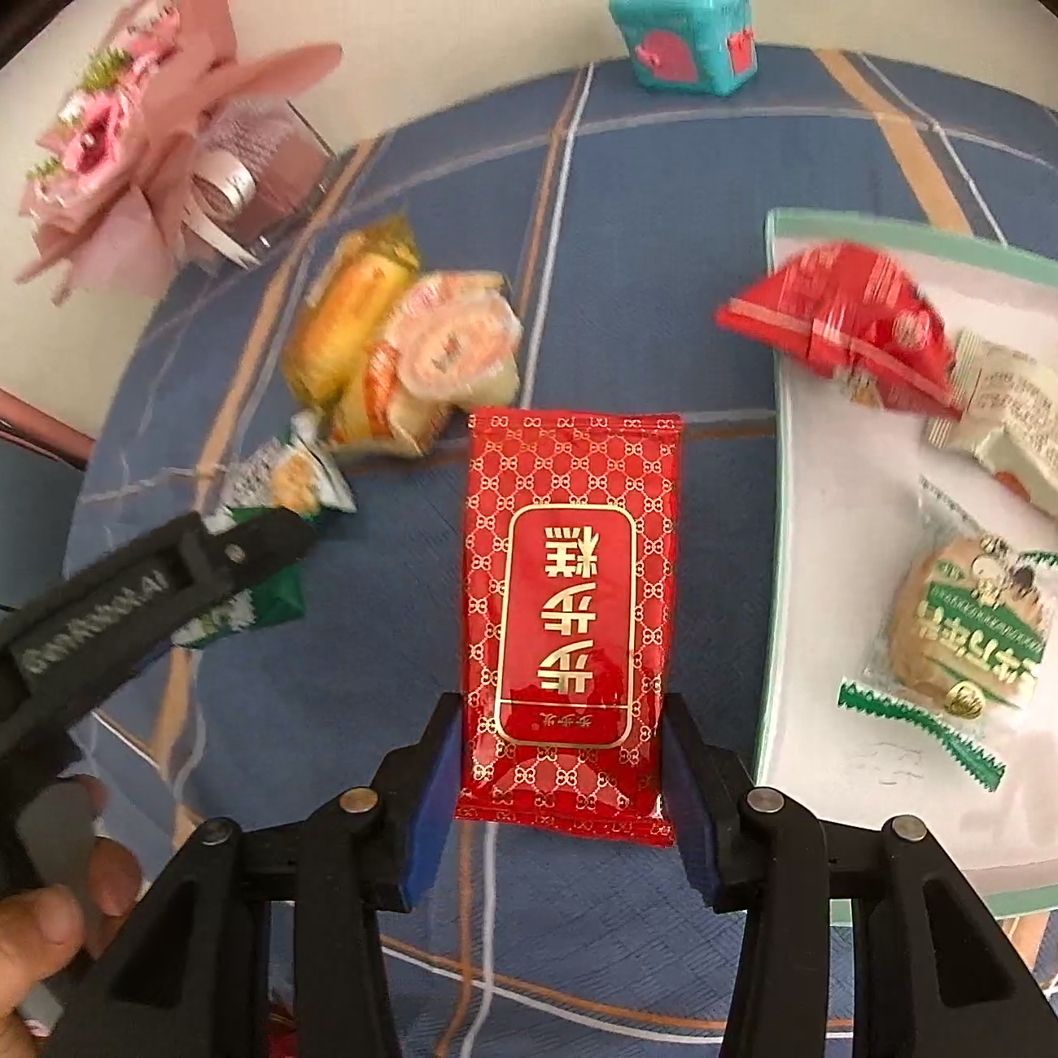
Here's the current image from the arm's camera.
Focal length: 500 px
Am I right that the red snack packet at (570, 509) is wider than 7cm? No
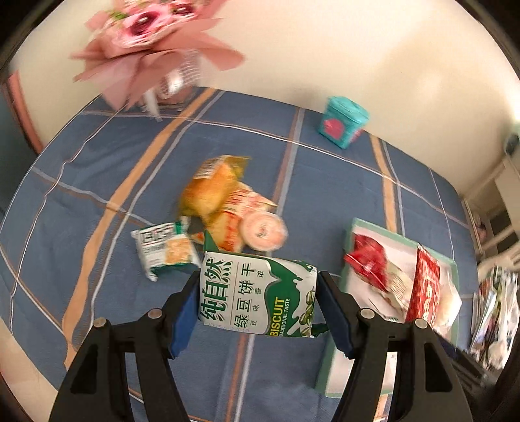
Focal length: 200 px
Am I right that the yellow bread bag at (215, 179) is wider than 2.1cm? Yes
